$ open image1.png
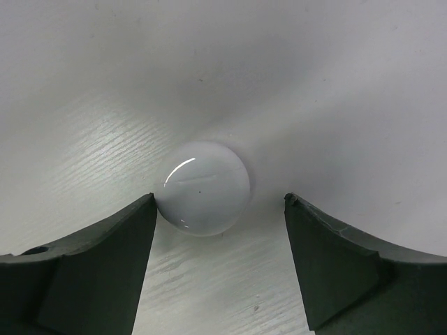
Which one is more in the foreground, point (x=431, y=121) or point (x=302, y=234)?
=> Point (x=302, y=234)
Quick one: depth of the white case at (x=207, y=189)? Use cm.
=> 14.1 centimetres
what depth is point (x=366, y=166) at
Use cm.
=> 14.9 centimetres
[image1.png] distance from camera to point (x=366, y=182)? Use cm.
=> 15.0 centimetres
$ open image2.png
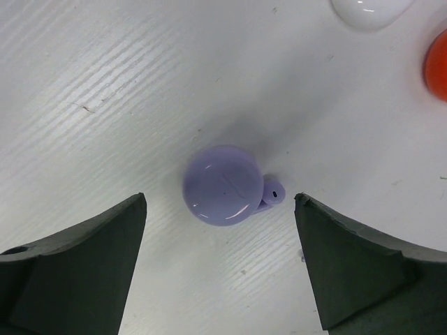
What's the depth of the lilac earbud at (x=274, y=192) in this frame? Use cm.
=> 17.0 centimetres
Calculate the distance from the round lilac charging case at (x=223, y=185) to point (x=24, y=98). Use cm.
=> 12.1 centimetres
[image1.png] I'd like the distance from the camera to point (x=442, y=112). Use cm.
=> 14.6 centimetres
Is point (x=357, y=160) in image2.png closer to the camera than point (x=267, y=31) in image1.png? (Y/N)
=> N
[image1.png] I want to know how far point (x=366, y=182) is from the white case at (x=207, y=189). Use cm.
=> 8.8 centimetres
